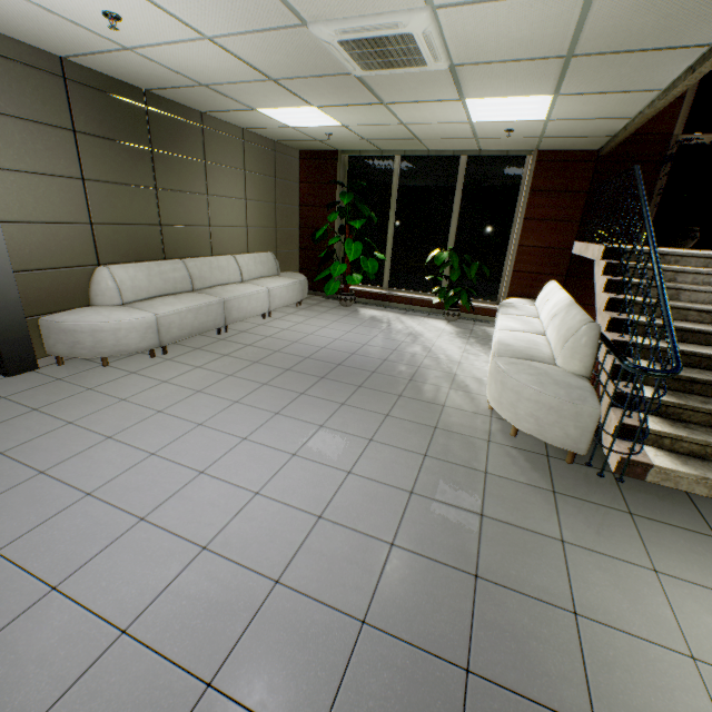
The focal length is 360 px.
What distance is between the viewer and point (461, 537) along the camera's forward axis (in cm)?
228

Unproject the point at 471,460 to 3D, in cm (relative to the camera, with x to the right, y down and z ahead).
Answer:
(99, 89, 305)

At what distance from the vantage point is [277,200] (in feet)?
25.6

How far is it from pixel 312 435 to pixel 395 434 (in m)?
0.78

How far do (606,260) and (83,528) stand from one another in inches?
234

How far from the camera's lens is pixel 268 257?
7.63m

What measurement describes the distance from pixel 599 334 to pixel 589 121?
11.1 feet

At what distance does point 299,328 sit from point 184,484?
13.3ft

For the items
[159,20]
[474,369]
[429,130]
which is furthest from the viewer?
[429,130]

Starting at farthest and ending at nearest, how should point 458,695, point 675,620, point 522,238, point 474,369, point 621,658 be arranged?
1. point 522,238
2. point 474,369
3. point 675,620
4. point 621,658
5. point 458,695

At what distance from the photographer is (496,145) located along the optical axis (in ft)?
21.0

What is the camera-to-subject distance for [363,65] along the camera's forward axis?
3369mm

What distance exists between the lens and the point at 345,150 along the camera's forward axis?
7.84 metres

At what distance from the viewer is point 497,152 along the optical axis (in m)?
6.80

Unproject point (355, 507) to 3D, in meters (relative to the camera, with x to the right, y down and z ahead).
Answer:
(0.00, 1.05, 2.46)

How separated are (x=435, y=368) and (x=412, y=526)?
2889 millimetres

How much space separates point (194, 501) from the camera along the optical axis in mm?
2422

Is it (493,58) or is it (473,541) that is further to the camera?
(493,58)

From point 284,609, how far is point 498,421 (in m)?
2.73

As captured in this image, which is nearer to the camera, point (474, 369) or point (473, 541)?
point (473, 541)

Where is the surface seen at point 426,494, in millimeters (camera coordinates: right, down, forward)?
(521, 1022, 2627)

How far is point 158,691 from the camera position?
1.46 meters
